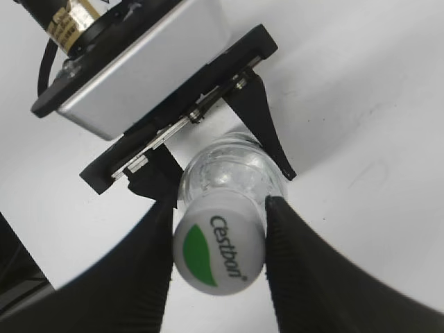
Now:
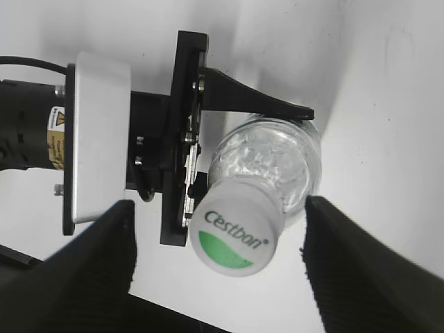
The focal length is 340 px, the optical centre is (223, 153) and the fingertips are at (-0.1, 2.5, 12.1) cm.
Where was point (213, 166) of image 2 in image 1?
[198, 160]
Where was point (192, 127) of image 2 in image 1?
[200, 107]
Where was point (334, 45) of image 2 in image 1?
[333, 132]
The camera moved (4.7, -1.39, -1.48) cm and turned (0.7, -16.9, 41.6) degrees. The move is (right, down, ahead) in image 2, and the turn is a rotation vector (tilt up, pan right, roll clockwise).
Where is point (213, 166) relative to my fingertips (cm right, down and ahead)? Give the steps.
In image 1: (198, 160)
Lens distortion: small
With the camera's turn undone = (198, 160) rotated by (-0.7, 16.9, -41.6) degrees = (304, 144)
Disparity in x = 304 - 213 = 91 px
Pixels from centre = 304 - 223 = 81 px
Depth = (focal length * move right - pixels from centre * move ahead) / disparity = (340 * 4.7 - 81 * (-1.48)) / 91 = (1598 - (-119.88)) / 91 = 1717.88 / 91 = 18.9 cm
Right of the camera = (x - centre x) * depth / focal length = (213 - 223) * 18.9 / 340 = -0.6 cm
Down from the camera = (y - centre y) * depth / focal length = (166 - 153) * 18.9 / 340 = 0.7 cm
Offset = (right, down, depth) - fingertips = (-0.6, 0.7, 18.9) - (-0.1, 2.5, 12.1) = (-0.5, -1.8, 6.8) cm
Would closing now pinch that exact spot? no
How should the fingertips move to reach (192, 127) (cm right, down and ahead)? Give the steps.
In image 1: (200, 107)
Lens distortion: small
With the camera's turn undone = (200, 107) rotated by (-0.7, 16.9, -41.6) degrees = (269, 102)
Disparity in x = 269 - 192 = 77 px
Pixels from centre = 269 - 223 = 46 px
Depth = (focal length * move right - pixels from centre * move ahead) / disparity = (340 * 4.7 - 46 * (-1.48)) / 77 = (1598 - (-68.08)) / 77 = 1666.08 / 77 = 21.6 cm
Right of the camera = (x - centre x) * depth / focal length = (192 - 223) * 21.6 / 340 = -2.0 cm
Down from the camera = (y - centre y) * depth / focal length = (127 - 153) * 21.6 / 340 = -1.7 cm
Offset = (right, down, depth) - fingertips = (-2.0, -1.7, 21.6) - (-0.1, 2.5, 12.1) = (-1.9, -4.2, 9.5) cm
Would closing now pinch that exact spot? no
